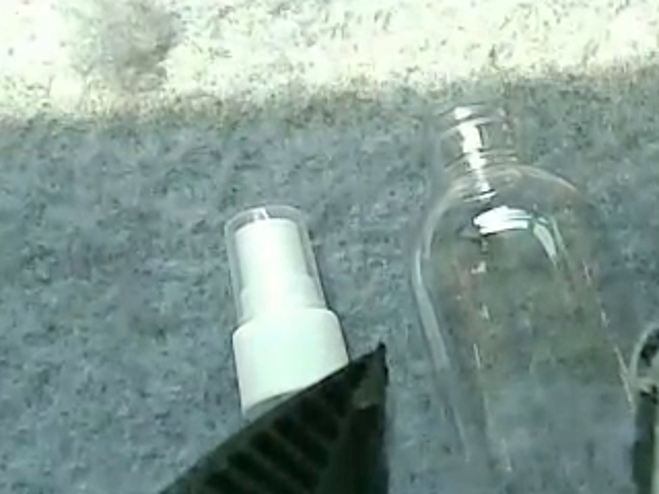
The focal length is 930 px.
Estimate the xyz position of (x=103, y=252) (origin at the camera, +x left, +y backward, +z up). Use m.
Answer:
(0.051, -0.215, -0.001)

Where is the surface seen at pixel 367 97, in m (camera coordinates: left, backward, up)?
(-0.009, -0.219, 0.035)

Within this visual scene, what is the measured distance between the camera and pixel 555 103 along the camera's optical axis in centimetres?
21.1

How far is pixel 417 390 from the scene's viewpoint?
19.4cm

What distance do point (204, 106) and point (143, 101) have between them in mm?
15

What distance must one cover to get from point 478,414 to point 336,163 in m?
0.066

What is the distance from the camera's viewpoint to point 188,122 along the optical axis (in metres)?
0.224

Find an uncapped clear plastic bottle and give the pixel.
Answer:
[526, 470]

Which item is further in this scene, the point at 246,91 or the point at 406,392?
the point at 246,91

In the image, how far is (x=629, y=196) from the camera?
0.201 metres

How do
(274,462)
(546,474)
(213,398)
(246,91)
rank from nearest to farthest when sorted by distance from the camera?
(274,462), (546,474), (213,398), (246,91)

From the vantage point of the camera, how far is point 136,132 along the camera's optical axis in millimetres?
225

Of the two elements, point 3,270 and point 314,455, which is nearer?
point 314,455

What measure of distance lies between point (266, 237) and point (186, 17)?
0.231ft

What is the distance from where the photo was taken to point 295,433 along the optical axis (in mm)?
116

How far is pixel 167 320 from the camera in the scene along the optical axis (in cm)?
20.7

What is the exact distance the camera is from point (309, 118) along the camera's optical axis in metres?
0.219

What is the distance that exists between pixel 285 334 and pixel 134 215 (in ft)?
0.182
